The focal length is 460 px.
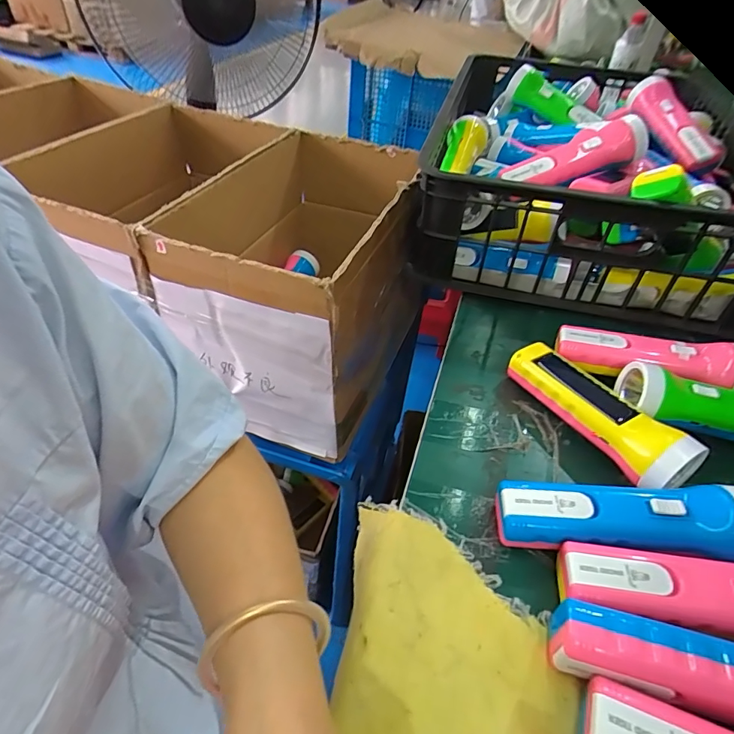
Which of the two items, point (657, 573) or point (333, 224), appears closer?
point (657, 573)

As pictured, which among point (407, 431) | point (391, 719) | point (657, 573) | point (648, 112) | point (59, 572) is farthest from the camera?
point (407, 431)

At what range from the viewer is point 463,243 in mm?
518

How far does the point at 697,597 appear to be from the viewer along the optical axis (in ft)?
0.890

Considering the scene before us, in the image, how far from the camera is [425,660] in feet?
0.898

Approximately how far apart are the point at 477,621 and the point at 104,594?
0.211 metres

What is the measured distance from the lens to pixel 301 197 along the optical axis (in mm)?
749

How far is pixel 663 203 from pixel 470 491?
1.028 ft

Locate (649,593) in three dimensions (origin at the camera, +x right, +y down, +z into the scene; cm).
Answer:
(16.7, 13.4, 27.5)

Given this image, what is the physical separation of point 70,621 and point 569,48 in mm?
1517

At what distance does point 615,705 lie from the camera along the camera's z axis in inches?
9.25

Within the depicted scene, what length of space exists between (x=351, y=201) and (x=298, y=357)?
0.357 metres

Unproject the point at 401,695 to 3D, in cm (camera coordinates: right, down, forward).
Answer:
(1.9, 18.4, 26.1)

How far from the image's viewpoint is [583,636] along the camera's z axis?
0.253 m

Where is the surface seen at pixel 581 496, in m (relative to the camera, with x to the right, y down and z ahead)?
(0.146, 0.088, 0.315)

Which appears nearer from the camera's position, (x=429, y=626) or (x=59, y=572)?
(x=59, y=572)

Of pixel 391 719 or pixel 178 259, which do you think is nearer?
pixel 391 719

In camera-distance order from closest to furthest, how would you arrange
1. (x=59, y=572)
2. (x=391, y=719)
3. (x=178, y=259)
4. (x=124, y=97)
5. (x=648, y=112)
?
1. (x=59, y=572)
2. (x=391, y=719)
3. (x=178, y=259)
4. (x=648, y=112)
5. (x=124, y=97)

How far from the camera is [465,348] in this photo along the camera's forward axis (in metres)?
0.480

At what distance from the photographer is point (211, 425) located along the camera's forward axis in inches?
11.04

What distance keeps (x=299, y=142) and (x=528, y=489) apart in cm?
59.5

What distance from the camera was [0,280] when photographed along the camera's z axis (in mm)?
168

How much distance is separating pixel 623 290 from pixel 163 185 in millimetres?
755
